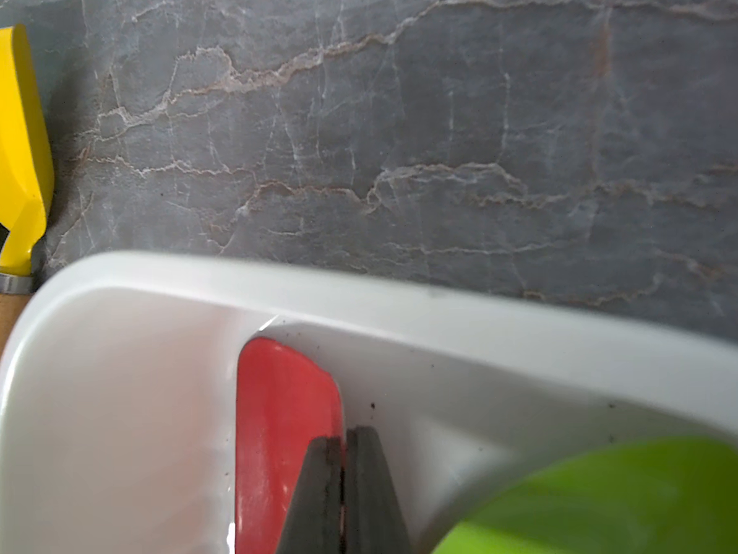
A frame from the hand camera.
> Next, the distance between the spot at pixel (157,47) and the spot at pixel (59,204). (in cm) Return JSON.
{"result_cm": 8.9}
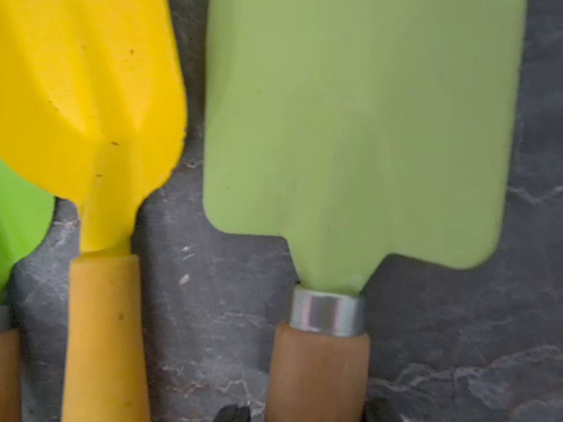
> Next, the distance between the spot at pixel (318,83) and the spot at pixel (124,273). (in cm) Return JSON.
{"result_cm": 7.1}
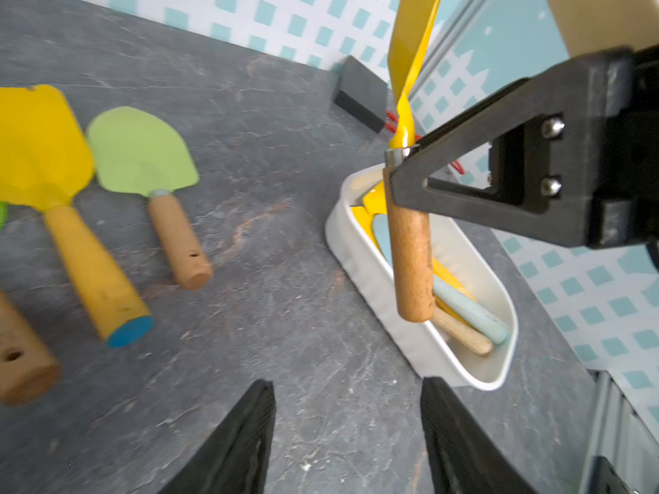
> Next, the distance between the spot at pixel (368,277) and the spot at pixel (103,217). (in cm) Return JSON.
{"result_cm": 22.7}
